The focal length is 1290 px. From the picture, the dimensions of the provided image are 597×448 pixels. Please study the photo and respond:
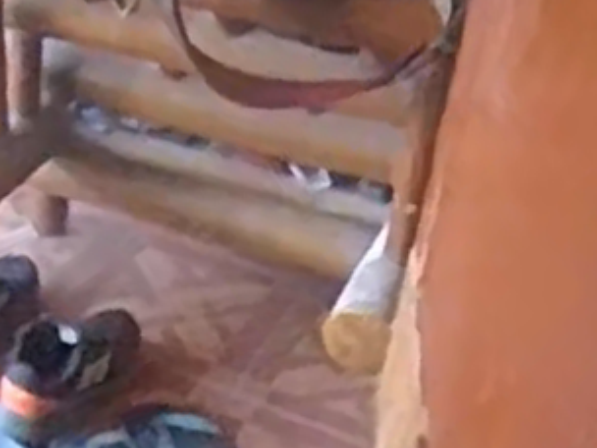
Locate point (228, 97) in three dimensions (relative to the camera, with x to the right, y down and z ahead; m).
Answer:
(-0.097, -0.178, 1.815)

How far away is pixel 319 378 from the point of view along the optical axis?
1978 millimetres

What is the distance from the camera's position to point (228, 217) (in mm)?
2062

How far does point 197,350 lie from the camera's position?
2.137m

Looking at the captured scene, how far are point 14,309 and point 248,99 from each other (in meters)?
0.471

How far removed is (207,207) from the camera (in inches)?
81.50

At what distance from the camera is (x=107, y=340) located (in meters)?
1.759

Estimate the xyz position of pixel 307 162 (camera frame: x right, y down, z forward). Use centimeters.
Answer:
(1.2, -8.9, 186.6)

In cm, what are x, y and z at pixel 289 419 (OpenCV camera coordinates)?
(-1.4, 27.6, 185.8)

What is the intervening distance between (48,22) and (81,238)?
0.469 meters

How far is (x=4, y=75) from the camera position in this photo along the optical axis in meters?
1.911

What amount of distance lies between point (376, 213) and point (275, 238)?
0.780ft

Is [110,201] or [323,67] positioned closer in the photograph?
[323,67]

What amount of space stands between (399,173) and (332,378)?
0.343 metres

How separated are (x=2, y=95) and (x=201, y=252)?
41.8 cm

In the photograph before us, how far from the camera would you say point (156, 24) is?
1819mm

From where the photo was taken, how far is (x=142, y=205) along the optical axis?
2.090 metres

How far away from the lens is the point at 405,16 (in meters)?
1.633

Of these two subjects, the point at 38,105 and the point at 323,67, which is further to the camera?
the point at 38,105

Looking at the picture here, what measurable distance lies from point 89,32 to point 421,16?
49.4 cm
